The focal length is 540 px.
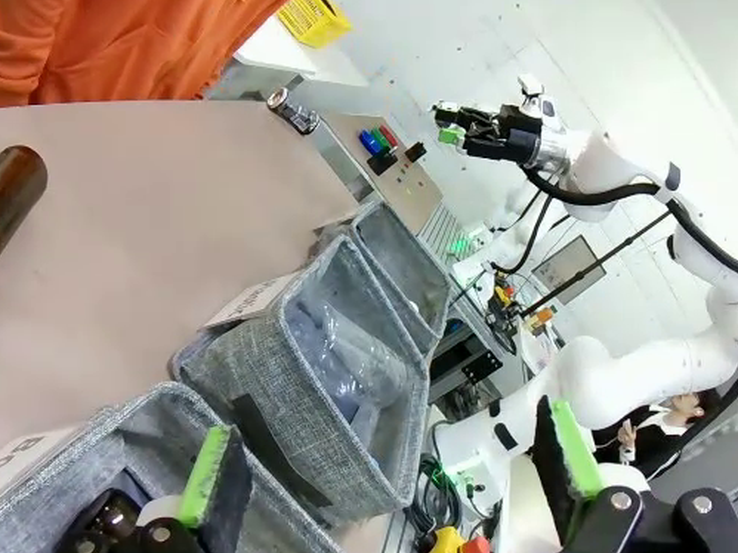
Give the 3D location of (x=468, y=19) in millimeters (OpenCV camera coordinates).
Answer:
(631, -1634, 3113)

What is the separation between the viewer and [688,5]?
2261 millimetres

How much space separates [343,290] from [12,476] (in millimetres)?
498

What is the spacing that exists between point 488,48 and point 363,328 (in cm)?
297.0

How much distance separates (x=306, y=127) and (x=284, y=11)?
4.064 ft

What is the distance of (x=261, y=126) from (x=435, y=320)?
0.474 metres

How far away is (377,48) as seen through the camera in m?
3.349

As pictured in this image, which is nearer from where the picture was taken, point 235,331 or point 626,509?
point 626,509

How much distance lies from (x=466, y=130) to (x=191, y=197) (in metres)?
0.442

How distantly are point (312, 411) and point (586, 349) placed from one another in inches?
26.34

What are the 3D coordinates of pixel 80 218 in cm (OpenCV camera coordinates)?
(-27.1, -5.6, 45.3)

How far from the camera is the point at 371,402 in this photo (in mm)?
674

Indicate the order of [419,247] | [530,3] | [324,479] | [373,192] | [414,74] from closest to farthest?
1. [324,479]
2. [419,247]
3. [373,192]
4. [530,3]
5. [414,74]

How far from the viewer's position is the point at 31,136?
17.69 inches

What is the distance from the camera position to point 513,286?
2.493 m

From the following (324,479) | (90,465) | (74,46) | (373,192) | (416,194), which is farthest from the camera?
(416,194)

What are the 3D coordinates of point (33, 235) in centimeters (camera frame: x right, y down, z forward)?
(-28.5, -3.6, 39.4)

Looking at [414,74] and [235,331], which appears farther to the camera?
[414,74]

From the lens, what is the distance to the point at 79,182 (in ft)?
1.564

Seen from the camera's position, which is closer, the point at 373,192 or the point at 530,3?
the point at 373,192

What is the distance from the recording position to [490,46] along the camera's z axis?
10.267 ft

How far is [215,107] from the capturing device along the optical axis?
84.2 centimetres

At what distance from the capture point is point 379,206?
100.4cm
